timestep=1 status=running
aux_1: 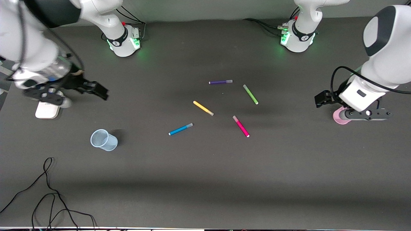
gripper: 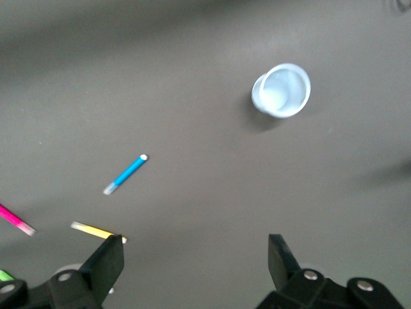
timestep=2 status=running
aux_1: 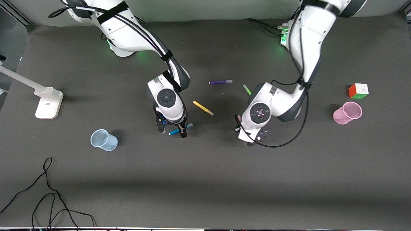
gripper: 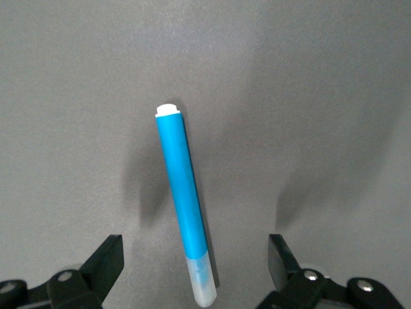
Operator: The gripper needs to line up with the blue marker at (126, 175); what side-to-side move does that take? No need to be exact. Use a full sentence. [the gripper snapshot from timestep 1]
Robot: To line the gripper up with the blue marker at (126, 175), it needs to move 17 cm left.
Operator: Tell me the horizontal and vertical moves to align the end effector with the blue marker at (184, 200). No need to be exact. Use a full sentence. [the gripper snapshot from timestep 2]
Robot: To face the blue marker at (184, 200) head-on, the hand should translate 0 cm left and 3 cm up.
